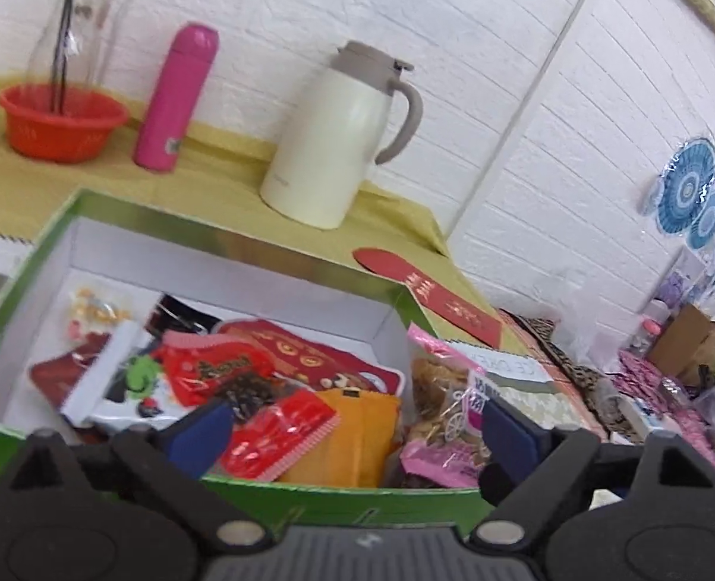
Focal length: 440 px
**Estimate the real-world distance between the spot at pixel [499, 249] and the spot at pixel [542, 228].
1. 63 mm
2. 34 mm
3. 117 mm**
3

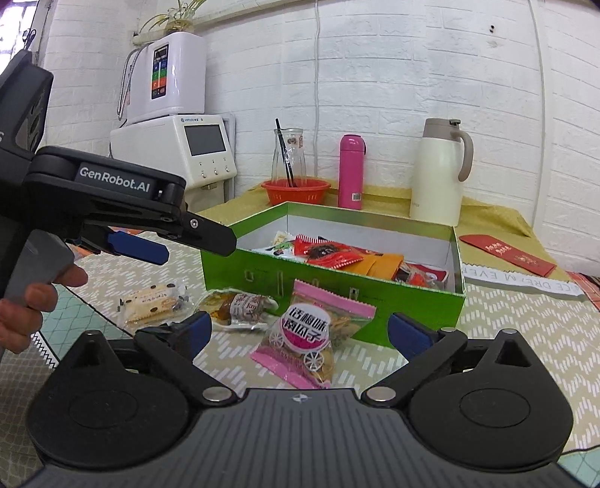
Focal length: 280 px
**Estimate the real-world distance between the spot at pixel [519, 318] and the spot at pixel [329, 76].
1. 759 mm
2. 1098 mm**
1

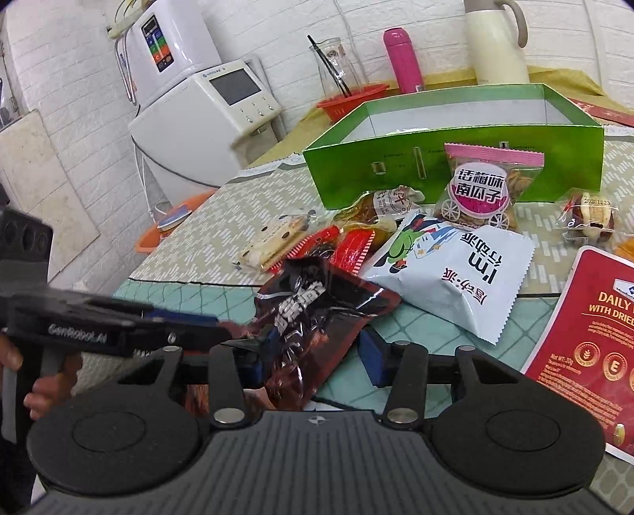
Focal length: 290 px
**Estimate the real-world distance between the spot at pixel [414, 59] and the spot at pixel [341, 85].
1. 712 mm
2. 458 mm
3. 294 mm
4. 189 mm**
4

